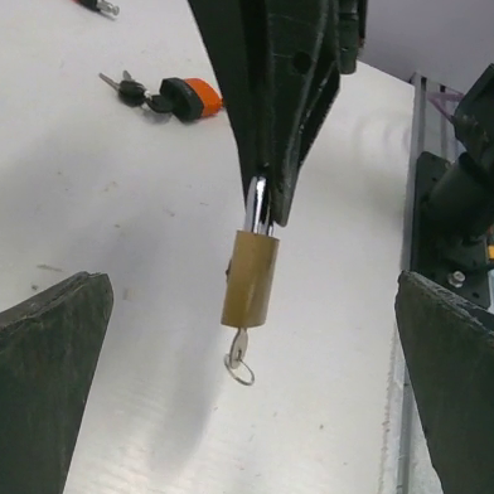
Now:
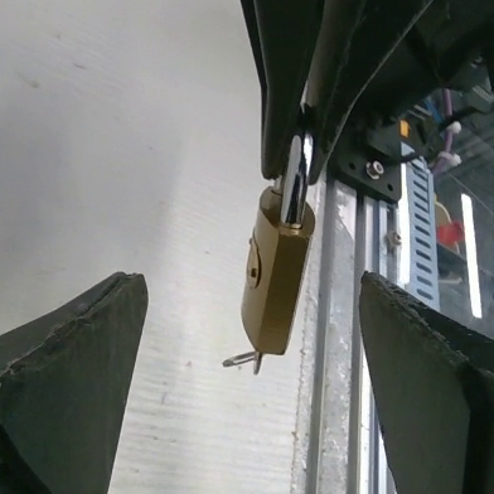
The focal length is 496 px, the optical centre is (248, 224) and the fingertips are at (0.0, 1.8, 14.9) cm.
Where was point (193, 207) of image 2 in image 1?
[286, 302]
